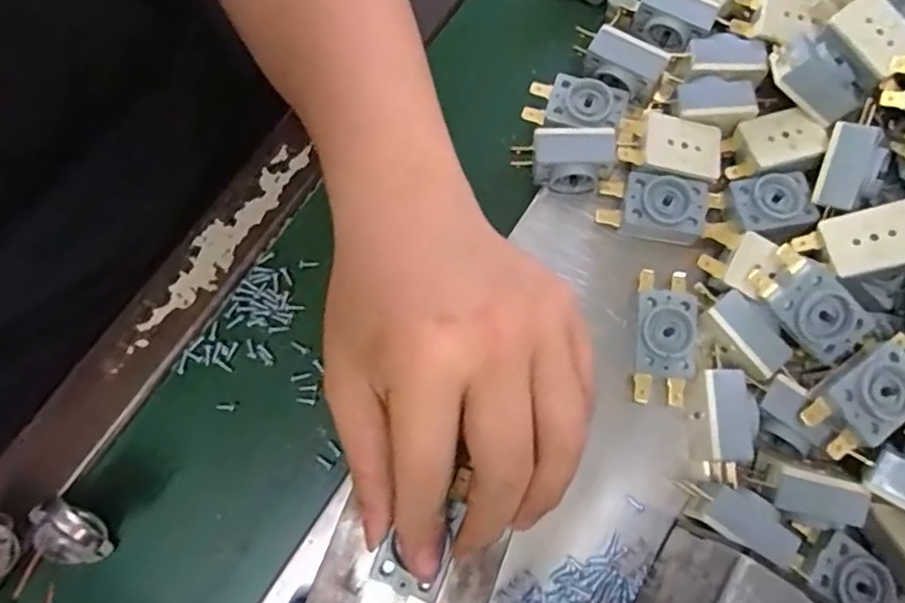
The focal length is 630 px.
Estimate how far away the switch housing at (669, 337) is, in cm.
27.8
